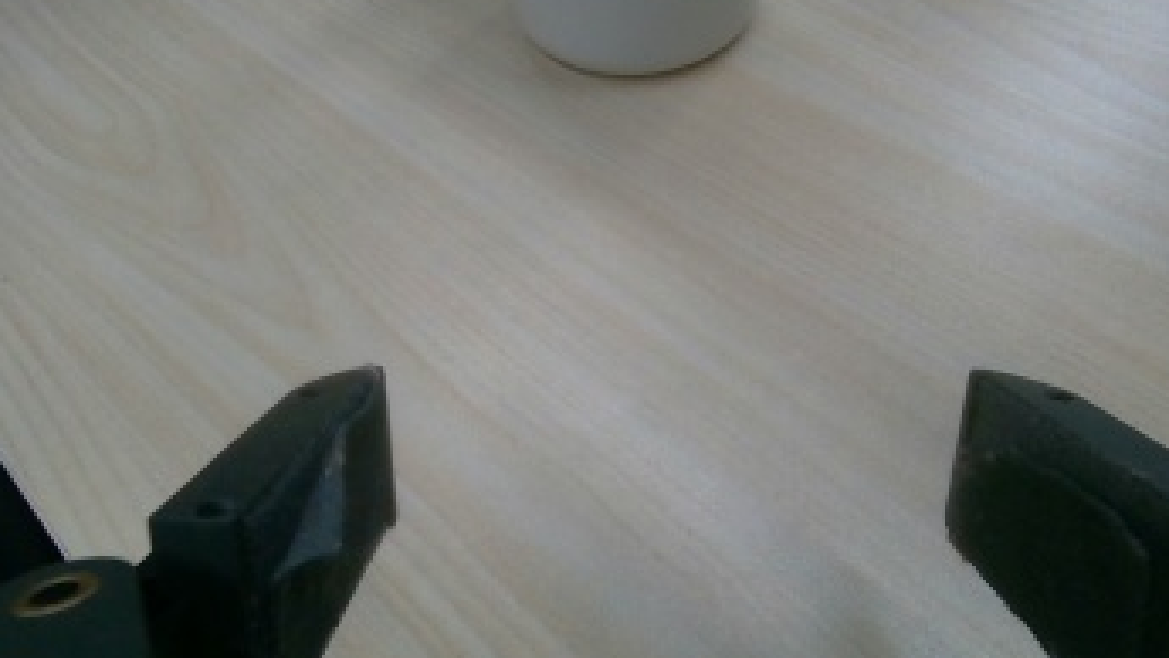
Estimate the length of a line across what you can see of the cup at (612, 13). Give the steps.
Real size ≈ 6.5 cm
Edges: (516, 13), (753, 13)
Apparent size = 753 − 516 = 237 px
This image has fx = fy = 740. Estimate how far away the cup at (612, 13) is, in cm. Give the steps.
Distance from the camera = focal length × real size / apparent size = 740 × 6.5 / 237 = 20.3 cm
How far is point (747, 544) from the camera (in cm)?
13.3
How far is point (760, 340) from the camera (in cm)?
15.5
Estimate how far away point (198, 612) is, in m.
0.064
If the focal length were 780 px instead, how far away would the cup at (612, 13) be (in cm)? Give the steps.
Distance from the camera = focal length × real size / apparent size = 780 × 6.5 / 237 = 21.4 cm
